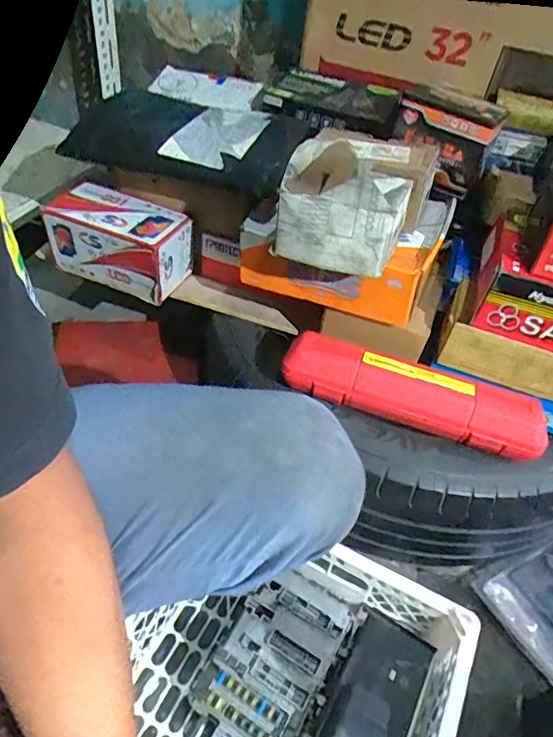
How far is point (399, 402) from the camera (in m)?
0.576
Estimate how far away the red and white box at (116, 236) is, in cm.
72.3
